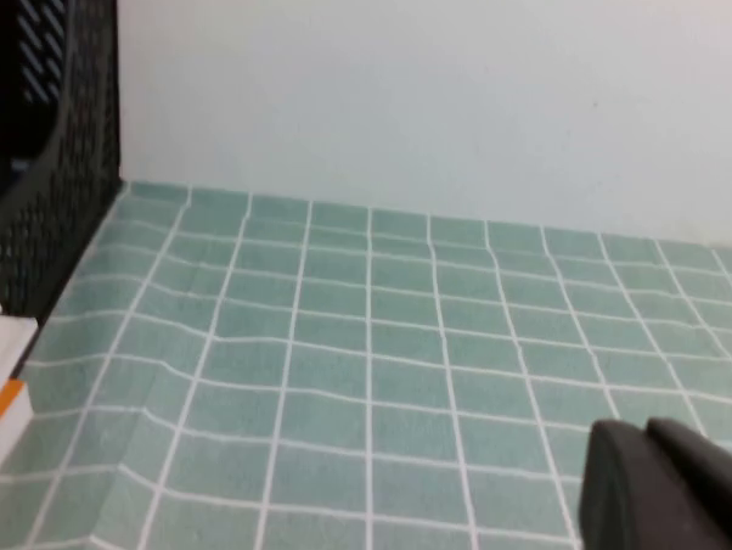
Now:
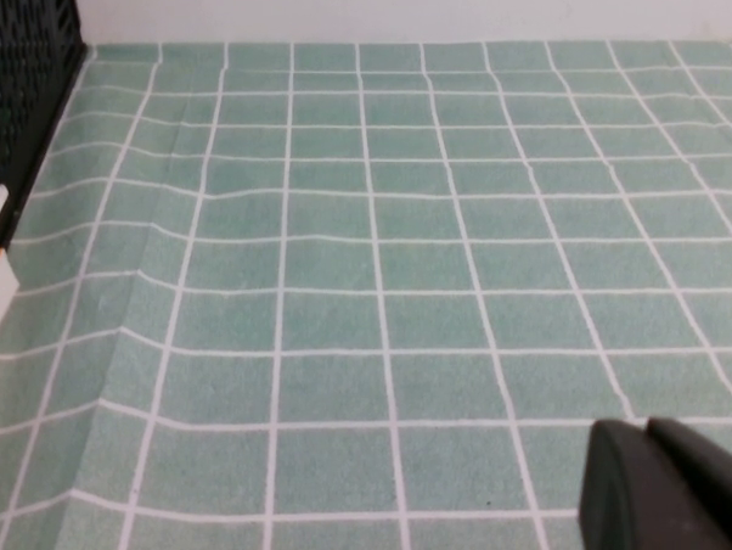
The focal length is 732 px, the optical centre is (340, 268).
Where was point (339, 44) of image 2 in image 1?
[354, 206]
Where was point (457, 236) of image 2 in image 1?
[447, 406]
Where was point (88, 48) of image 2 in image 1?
[123, 183]
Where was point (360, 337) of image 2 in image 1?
[346, 499]
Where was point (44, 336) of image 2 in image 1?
[45, 463]
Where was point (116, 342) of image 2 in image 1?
[112, 478]
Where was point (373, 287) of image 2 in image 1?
[363, 448]
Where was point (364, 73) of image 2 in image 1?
[374, 236]
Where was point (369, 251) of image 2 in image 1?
[362, 411]
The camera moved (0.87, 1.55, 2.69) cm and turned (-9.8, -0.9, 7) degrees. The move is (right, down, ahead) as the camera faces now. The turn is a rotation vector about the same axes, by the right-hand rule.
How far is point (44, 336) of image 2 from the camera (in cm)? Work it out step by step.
In image 1: (45, 463)
Lens distortion: small
With the camera's turn undone = (45, 463) rotated by (9.8, 0.9, -7) degrees = (85, 365)
Disparity in x = 85 - 44 = 41 px
Pixels from centre = 85 - 340 = -255 px
Depth = (focal length * move right - pixels from centre * move ahead) / disparity = (732 * 0.87 - (-255) * 2.69) / 41 = (636.84 - (-685.95)) / 41 = 1322.79 / 41 = 32.3 cm
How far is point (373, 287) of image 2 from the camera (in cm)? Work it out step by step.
In image 1: (363, 448)
Lens distortion: small
With the camera's turn undone = (363, 448) rotated by (9.8, 0.9, -7) degrees = (387, 315)
Disparity in y = 315 - 287 = 28 px
Pixels from centre = 315 - 268 = 47 px
Depth = (focal length * move down - pixels from centre * move ahead) / disparity = (732 * 1.55 - 47 * 2.69) / 28 = (1134.6 - 126.43) / 28 = 1008.17 / 28 = 36.0 cm
